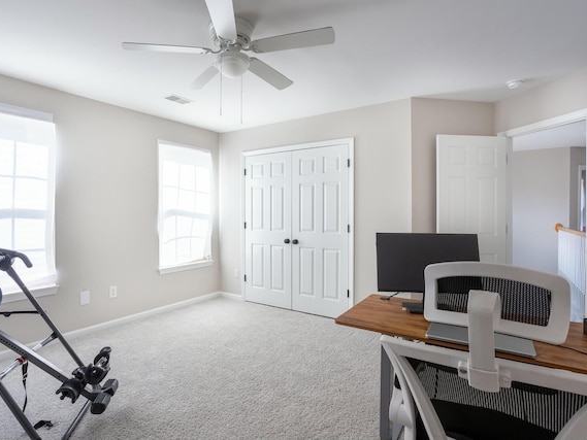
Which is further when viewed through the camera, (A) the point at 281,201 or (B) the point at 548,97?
(A) the point at 281,201

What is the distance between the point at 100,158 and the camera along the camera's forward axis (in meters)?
3.53

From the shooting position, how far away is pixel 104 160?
356cm

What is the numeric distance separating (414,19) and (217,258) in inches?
157

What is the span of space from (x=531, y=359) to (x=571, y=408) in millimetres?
342

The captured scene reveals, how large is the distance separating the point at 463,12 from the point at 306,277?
314 centimetres

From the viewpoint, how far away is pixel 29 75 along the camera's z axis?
283 centimetres

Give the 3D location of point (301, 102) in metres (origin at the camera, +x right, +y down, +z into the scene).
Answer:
(0.09, -1.33, 3.60)

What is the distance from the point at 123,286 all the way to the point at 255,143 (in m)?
2.55

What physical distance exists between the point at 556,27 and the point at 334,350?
3021mm

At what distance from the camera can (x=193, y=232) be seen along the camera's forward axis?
14.9ft

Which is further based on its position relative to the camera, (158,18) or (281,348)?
(281,348)

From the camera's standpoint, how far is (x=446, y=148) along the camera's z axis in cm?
339

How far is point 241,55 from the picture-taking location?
2.05 metres

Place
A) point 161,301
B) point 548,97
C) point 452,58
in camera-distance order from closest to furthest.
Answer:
point 452,58, point 548,97, point 161,301

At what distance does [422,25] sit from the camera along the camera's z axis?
211 cm

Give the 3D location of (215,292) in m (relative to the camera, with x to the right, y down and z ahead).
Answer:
(-1.22, 1.13, 4.93)

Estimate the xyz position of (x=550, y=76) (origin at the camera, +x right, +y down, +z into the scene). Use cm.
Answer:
(235, -131, 292)

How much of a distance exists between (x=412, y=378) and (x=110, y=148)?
3.82 m

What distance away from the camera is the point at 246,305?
4.51m

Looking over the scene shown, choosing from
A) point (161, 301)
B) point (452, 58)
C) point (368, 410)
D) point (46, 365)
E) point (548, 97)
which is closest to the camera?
point (46, 365)

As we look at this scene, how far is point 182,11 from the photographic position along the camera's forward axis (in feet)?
6.39

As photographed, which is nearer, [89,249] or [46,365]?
[46,365]
